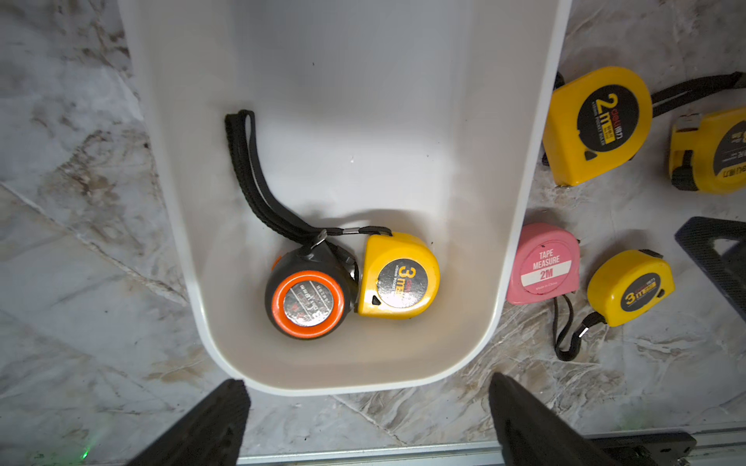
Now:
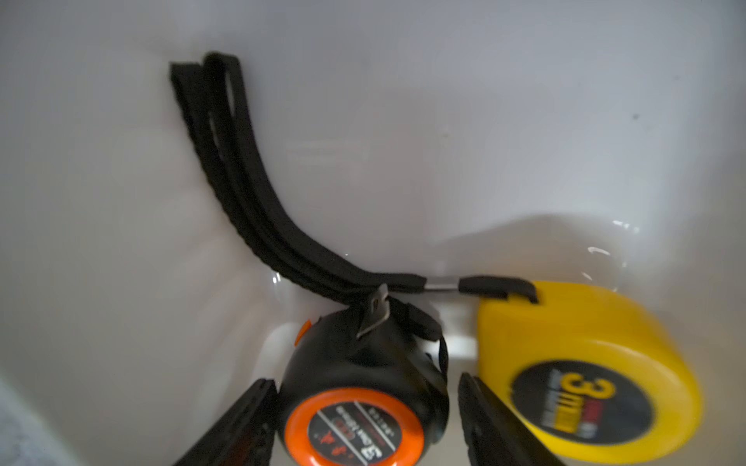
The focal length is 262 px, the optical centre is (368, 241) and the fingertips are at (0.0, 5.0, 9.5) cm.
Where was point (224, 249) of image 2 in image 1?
[237, 221]
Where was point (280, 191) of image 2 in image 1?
[269, 184]
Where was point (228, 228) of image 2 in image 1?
[243, 206]
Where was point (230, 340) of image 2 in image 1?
[236, 265]
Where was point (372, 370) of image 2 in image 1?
[317, 264]
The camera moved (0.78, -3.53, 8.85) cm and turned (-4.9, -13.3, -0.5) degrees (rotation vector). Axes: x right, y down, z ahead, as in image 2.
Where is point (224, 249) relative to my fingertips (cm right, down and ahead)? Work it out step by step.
In image 1: (237, 221)
Lens distortion: small
Without the rotation = (237, 221) rotated by (4.9, 13.3, 0.5) degrees = (306, 200)
Shift in x = 306 - 224 = 82 px
Pixels from centre = 306 - 368 = -62 px
Depth = (focal length · move right - pixels from centre · move ahead) / shift = (262 · 0.78 - (-62) · 8.85) / 82 = (204.36 - (-548.7)) / 82 = 753.06 / 82 = 9.2 cm
Right of the camera = (x - centre x) · depth / focal length = (224 - 368) · 9.2 / 262 = -5.1 cm
Down from the camera = (y - centre y) · depth / focal length = (249 - 241) · 9.2 / 262 = 0.3 cm
From the fingertips = (right, down, depth) - fingertips = (-5.1, 0.3, 9.2) - (0.0, 5.0, 9.5) = (-5.1, -4.7, -0.3) cm
Between the fingers? no
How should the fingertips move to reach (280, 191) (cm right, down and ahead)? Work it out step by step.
In image 1: (269, 184)
Lens distortion: small
Without the rotation = (269, 184) rotated by (4.9, 13.3, 0.5) degrees = (333, 163)
Shift in x = 333 - 280 = 53 px
Pixels from centre = 333 - 368 = -35 px
Depth = (focal length · move right - pixels from centre · move ahead) / shift = (262 · 0.78 - (-35) · 8.85) / 53 = (204.36 - (-309.75)) / 53 = 514.11 / 53 = 9.7 cm
Right of the camera ≈ -3.3 cm
Down from the camera ≈ -1.7 cm
From the fingertips = (right, down, depth) - fingertips = (-3.3, -1.7, 9.7) - (0.0, 5.0, 9.5) = (-3.3, -6.7, 0.2) cm
Between the fingers? no
